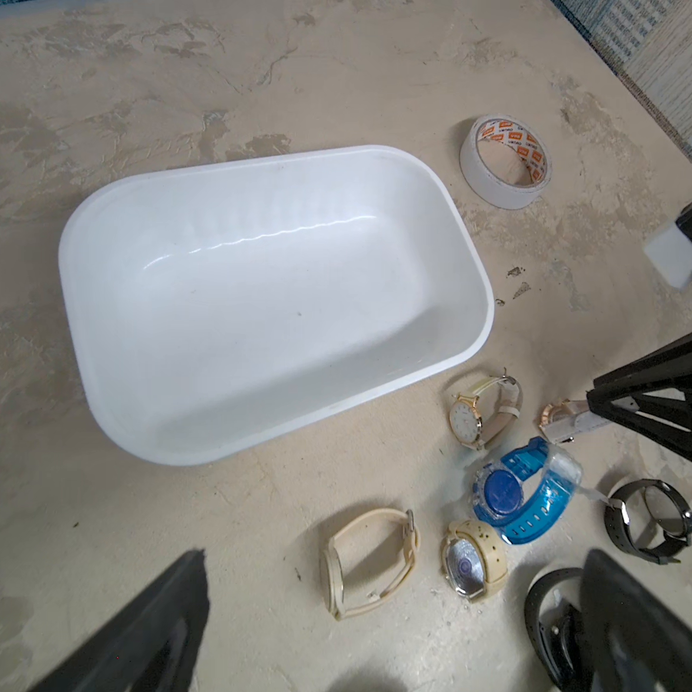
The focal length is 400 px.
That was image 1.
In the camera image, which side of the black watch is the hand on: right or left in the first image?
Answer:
left
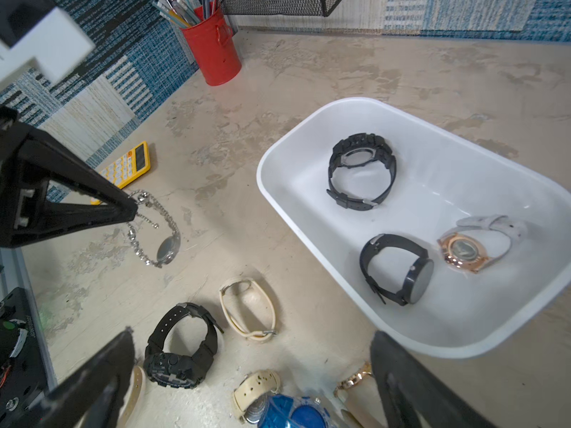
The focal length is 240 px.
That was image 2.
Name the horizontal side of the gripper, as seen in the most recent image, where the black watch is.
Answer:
left
